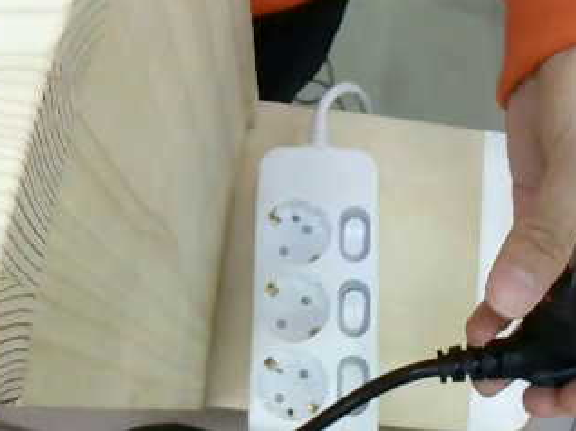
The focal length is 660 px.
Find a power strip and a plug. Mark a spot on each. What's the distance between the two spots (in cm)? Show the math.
Power strip: pixel (317, 209), depth ≈ 36.6 cm
Plug: pixel (575, 328), depth ≈ 21.5 cm
Offset across the image ≈ 11.3 cm
Depth offset = 36.6 - 21.5 = 15.1 cm
Distance = √(offset across the image² + depth offset²) = √(11.3² + 15.1²) = 18.9 cm
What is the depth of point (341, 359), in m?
0.35
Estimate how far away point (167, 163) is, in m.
0.21
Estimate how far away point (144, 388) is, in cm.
21.9
